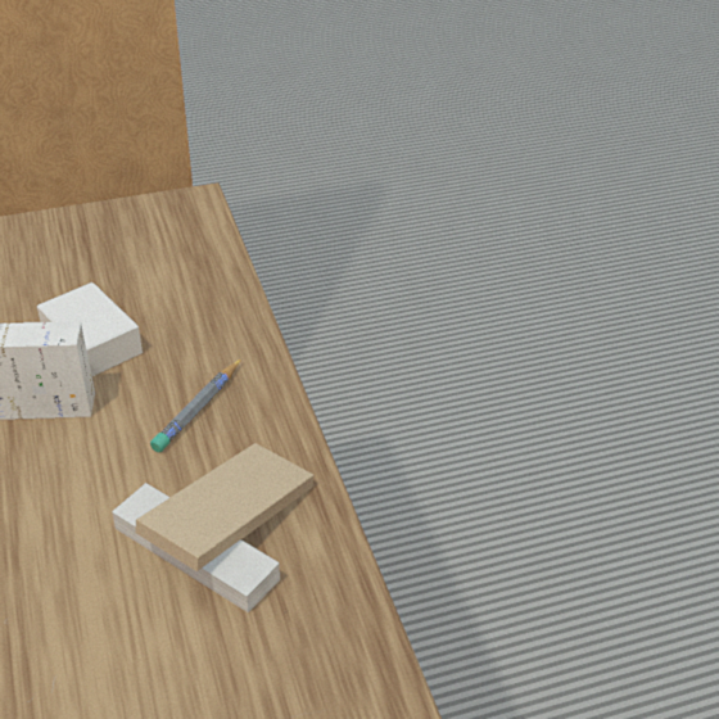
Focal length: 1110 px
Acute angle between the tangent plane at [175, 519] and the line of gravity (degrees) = 77°
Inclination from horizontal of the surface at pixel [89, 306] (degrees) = 0°
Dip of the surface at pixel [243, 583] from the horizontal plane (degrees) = 1°
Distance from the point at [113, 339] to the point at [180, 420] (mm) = 92 mm
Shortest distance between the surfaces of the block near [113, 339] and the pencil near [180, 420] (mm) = 68 mm
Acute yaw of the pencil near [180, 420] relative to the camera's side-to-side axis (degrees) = 61°
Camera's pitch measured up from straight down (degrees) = 49°
